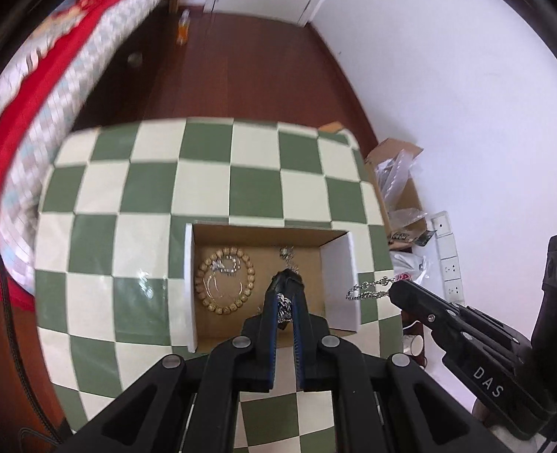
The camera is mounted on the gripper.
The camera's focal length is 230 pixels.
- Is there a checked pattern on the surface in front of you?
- Yes, the surface has a checked pattern.
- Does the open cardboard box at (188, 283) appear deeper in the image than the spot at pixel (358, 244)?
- No.
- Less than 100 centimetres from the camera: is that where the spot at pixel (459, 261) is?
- Yes.
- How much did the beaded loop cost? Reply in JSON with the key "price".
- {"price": "can't tell from the photo"}
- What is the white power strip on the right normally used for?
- Plugging in several electrical devices
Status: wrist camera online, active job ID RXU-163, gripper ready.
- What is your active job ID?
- RXU-163
